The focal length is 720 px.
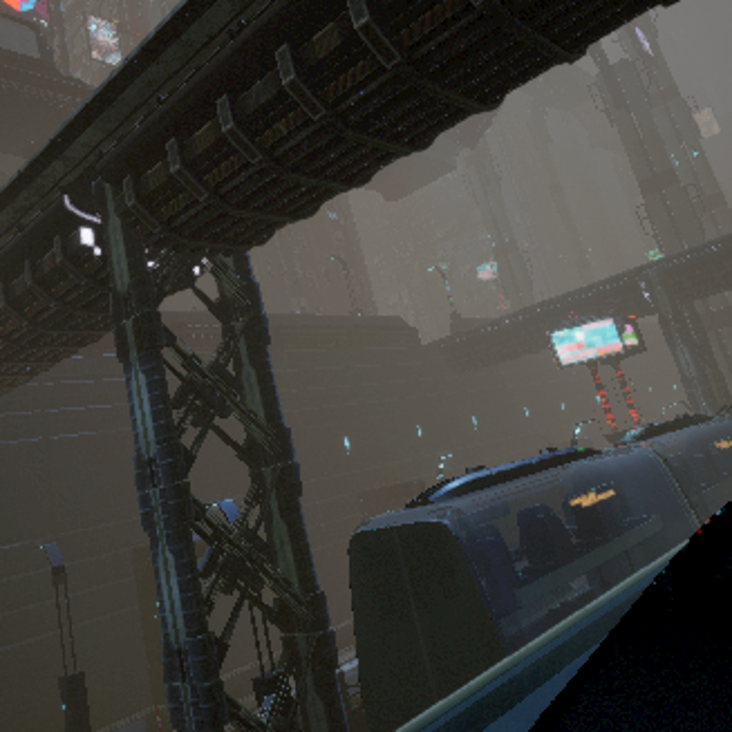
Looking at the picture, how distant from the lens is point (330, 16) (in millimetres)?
9011

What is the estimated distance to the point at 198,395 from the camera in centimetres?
1293

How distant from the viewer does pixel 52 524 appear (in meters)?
23.6

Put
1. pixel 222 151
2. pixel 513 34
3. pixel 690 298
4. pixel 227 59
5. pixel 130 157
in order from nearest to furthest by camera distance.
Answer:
pixel 513 34
pixel 227 59
pixel 222 151
pixel 130 157
pixel 690 298

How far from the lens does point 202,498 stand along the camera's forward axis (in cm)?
2834

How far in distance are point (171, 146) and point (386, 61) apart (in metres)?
4.04

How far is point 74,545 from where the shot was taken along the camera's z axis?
78.0 ft

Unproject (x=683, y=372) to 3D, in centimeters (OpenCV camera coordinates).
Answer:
(1478, 1, 3571)

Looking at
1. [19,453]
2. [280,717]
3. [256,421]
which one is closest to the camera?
[280,717]

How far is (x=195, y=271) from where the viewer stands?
14888 millimetres

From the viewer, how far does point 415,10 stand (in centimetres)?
827

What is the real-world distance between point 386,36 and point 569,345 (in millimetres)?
22268

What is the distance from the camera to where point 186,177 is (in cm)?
1088

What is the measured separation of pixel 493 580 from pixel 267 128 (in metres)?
7.52

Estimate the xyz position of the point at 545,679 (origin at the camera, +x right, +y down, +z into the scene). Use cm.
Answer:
(313, 551, 1419)

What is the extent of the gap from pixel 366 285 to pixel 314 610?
47323 millimetres

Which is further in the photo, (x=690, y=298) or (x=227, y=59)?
(x=690, y=298)

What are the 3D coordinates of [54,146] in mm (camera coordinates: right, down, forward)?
(-5508, -3887, 11778)

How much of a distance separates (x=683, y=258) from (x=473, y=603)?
29.3 metres

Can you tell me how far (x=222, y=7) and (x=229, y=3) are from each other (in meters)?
0.12

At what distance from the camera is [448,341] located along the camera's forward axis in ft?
144

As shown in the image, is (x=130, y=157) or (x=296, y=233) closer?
(x=130, y=157)

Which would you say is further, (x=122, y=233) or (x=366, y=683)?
(x=122, y=233)
